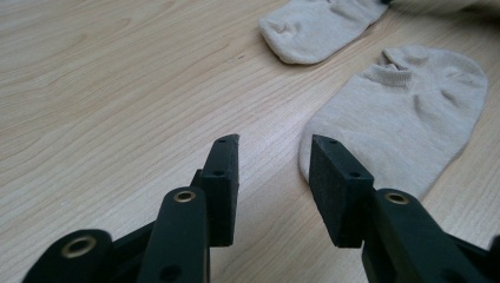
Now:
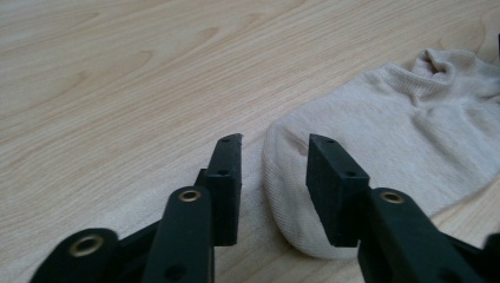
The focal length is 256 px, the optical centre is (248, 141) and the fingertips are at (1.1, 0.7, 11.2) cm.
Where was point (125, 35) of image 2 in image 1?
[109, 11]
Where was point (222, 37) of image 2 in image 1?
[177, 6]
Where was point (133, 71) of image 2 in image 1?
[119, 30]
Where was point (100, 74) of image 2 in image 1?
[96, 34]
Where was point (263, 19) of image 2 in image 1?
out of view
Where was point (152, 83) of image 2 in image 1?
[133, 35]
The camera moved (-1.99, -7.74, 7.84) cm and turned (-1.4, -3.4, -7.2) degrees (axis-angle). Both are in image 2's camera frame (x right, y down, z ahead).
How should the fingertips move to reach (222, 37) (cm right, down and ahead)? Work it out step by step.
Same point in image 1: (177, 6)
Lens distortion: small
Without the rotation = (177, 6) rotated by (1.4, 3.4, 7.2) degrees = (210, -7)
Parallax in y = -7 - 37 = -44 px
Pixels from centre = -7 - 141 = -148 px
Depth = (focal length × move down - pixels from centre × move ahead) / parallax = (256 × (-7.74) - (-148) × 7.84) / (-44) = (-1981.44 - (-1160.32)) / (-44) = -821.12 / (-44) = 18.7 cm
Right of the camera = (x - centre x) × depth / focal length = (222 - 248) × 18.7 / 256 = -1.9 cm
Down from the camera = (y - centre y) × depth / focal length = (37 - 141) × 18.7 / 256 = -7.6 cm
Offset = (right, down, depth) - fingertips = (-1.9, -7.6, 18.7) - (1.1, 0.7, 11.2) = (-3.0, -8.3, 7.5) cm
Would the fingertips close on that exact spot? no
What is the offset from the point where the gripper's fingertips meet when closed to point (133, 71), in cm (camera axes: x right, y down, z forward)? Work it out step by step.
Same point in image 1: (119, 30)
Lens distortion: small
Without the rotation = (119, 30) rotated by (1.4, 3.4, 7.2) degrees = (151, 11)
Parallax in y = 11 - 71 = -60 px
Pixels from centre = 11 - 141 = -130 px
Depth = (focal length × move down - pixels from centre × move ahead) / parallax = (256 × (-7.74) - (-130) × 7.84) / (-60) = (-1981.44 - (-1019.2)) / (-60) = -962.24 / (-60) = 16.0 cm
Right of the camera = (x - centre x) × depth / focal length = (133 - 248) × 16.0 / 256 = -7.2 cm
Down from the camera = (y - centre y) × depth / focal length = (71 - 141) × 16.0 / 256 = -4.4 cm
Offset = (right, down, depth) - fingertips = (-7.2, -4.4, 16.0) - (1.1, 0.7, 11.2) = (-8.3, -5.1, 4.8) cm
Would the fingertips close on that exact spot? no
